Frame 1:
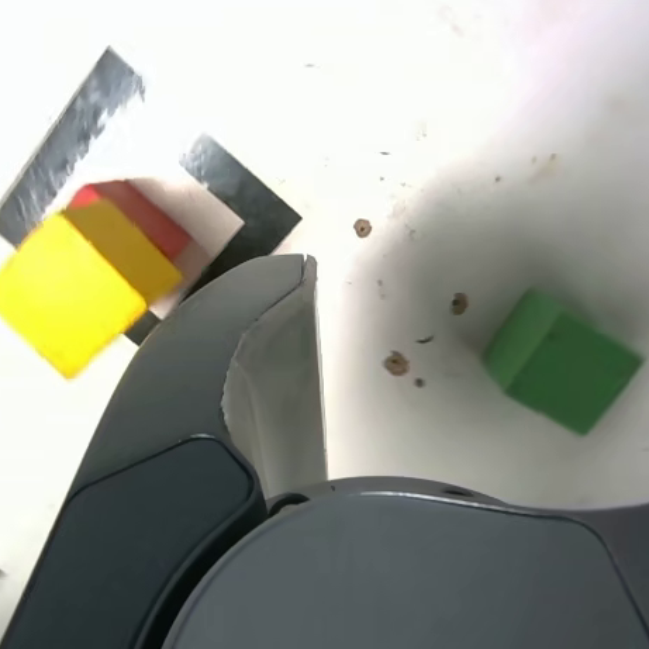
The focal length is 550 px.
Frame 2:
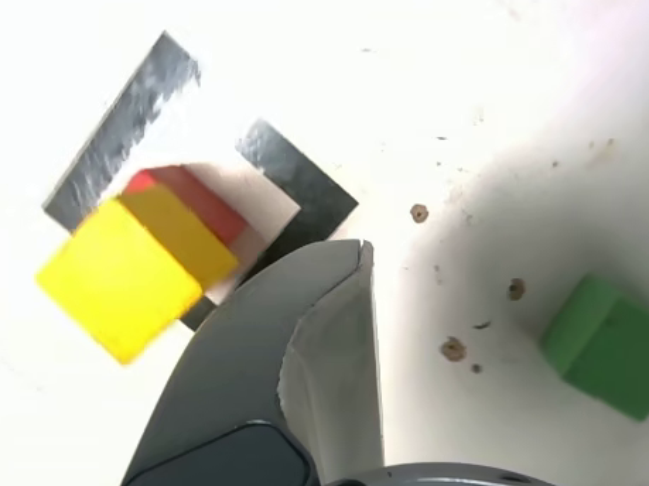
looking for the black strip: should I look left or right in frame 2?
left
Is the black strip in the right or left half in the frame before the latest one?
left
